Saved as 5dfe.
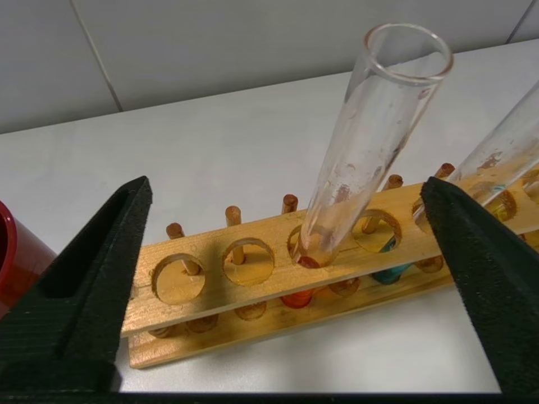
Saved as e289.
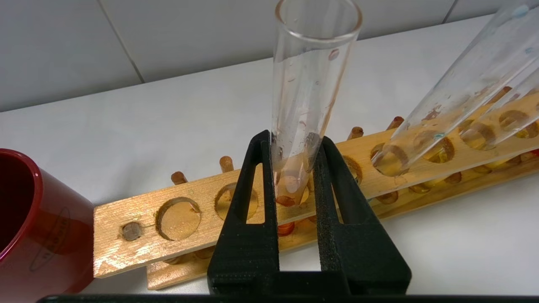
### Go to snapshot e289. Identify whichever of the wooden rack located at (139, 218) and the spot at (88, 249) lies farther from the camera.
The spot at (88, 249).

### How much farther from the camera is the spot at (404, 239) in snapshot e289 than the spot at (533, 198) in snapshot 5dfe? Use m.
0.039 metres.

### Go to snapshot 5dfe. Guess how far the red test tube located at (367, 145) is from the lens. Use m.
~0.092 metres.

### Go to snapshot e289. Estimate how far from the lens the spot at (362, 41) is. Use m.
~0.344 metres.

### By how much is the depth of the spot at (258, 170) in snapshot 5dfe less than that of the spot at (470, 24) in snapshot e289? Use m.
0.070 metres.

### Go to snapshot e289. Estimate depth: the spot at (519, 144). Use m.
~0.160 metres.

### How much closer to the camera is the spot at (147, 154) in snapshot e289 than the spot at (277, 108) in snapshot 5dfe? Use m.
0.067 metres.

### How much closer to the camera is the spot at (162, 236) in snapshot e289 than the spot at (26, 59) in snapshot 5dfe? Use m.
0.137 metres.

